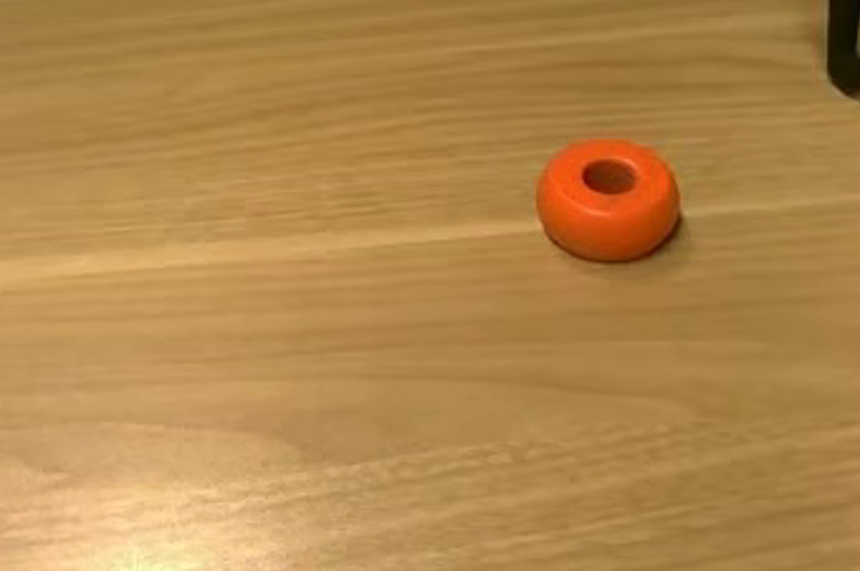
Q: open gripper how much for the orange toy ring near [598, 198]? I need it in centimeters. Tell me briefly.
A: About 4.2cm.
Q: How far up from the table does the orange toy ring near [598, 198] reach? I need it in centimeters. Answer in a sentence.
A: Its top is 2.0cm up.
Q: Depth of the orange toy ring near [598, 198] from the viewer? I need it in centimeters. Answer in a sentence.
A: It's about 29.5cm away.
